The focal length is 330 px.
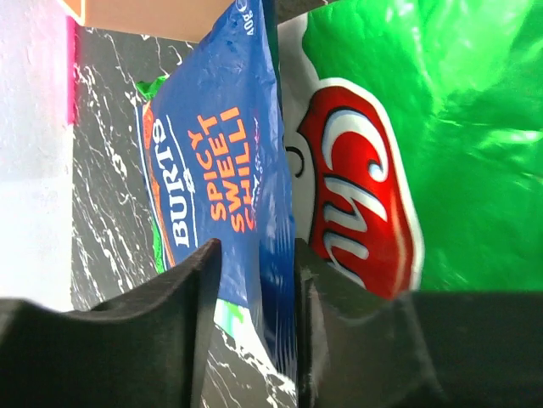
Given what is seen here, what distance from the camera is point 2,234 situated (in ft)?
1.97

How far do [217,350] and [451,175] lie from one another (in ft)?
0.84

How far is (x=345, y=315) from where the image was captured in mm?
61

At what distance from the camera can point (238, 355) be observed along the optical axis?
263 millimetres

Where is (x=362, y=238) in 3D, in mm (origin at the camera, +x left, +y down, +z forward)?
(-34, 12, 125)

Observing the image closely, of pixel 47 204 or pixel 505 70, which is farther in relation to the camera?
pixel 47 204

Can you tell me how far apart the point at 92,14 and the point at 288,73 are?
0.08 m

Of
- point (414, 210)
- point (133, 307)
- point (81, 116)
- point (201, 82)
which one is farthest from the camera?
point (81, 116)

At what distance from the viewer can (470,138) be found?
8.6 centimetres

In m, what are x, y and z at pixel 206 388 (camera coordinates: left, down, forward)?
(0.063, 0.175, 0.320)

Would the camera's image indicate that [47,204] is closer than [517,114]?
No

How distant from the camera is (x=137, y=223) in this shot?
0.38m

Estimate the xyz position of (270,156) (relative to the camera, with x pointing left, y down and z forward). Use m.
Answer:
(0.001, -0.019, 0.128)

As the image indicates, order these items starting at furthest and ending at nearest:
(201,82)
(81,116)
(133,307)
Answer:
1. (81,116)
2. (201,82)
3. (133,307)

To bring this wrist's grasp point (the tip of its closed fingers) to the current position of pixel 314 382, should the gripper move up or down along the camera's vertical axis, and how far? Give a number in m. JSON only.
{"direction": "down", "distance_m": 0.028}

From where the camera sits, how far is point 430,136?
92 millimetres

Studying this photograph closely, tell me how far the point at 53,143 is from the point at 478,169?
0.61m

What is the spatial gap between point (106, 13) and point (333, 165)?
0.11 metres

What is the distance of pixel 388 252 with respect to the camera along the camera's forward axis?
11.6 cm

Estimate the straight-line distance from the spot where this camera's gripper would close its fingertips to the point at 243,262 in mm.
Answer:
20

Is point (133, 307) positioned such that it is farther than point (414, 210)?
No

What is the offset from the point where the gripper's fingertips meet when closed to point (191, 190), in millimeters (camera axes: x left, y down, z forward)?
(38, -26, 43)

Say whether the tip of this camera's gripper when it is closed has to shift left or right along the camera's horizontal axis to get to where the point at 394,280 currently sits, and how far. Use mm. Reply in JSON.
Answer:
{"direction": "right", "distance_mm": 52}

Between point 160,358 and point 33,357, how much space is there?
0.106 ft

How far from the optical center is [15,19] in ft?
1.31

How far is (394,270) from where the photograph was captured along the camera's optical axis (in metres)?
0.12
